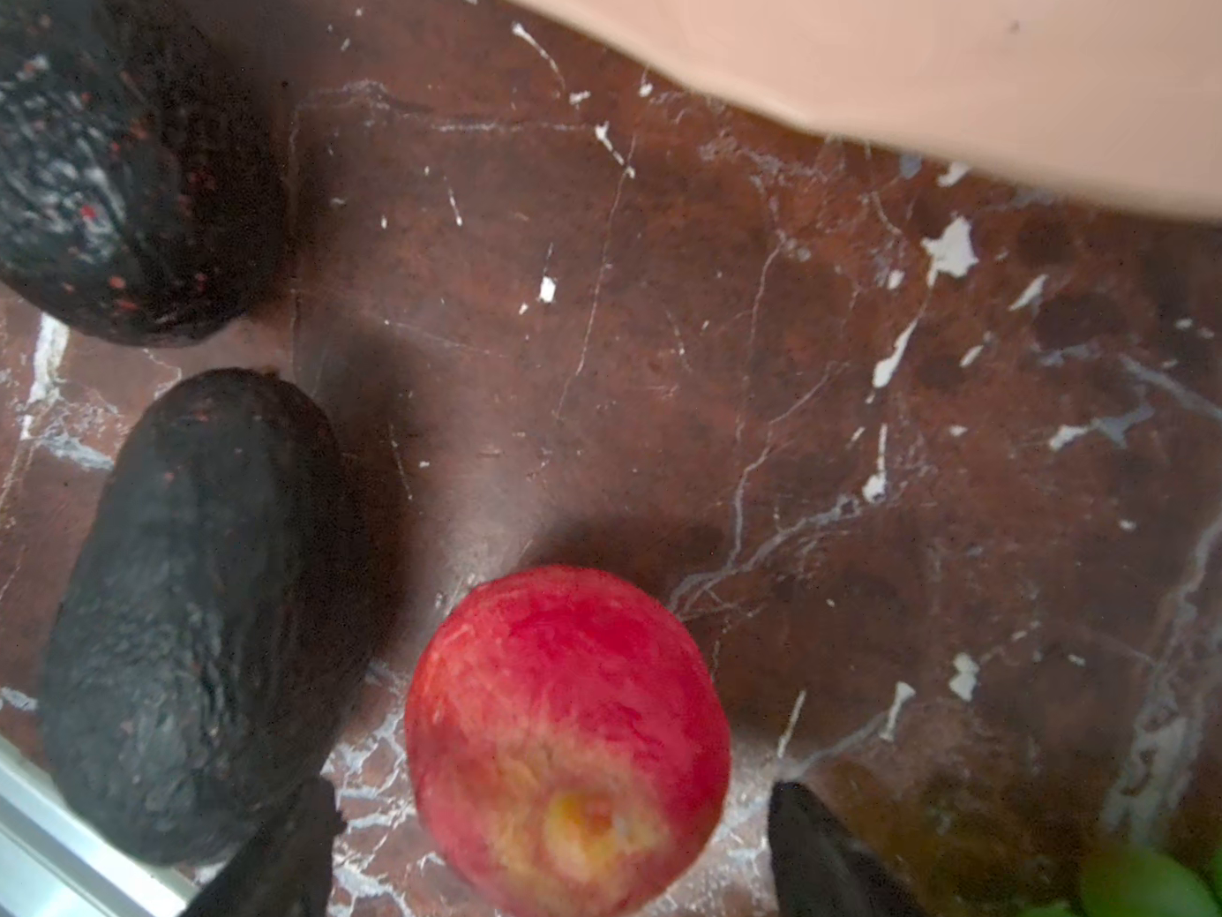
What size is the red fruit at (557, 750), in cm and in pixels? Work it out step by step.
Physical span ≈ 5.2 cm
Opposite edges: (448, 860), (682, 626)
Span in pixels = √((682 − 448)² + (860 − 626)²) = 331 px
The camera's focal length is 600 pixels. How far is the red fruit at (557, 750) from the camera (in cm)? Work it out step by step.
Depth = focal length × physical span ÷ span in pixels = 600 × 5.2 ÷ 331 = 9.4 cm
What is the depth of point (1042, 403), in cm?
11.9
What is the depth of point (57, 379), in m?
0.169
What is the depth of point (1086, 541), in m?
0.118
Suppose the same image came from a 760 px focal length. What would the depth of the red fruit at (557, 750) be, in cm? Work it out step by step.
Depth = focal length × physical span ÷ span in pixels = 760 × 5.2 ÷ 331 = 11.9 cm
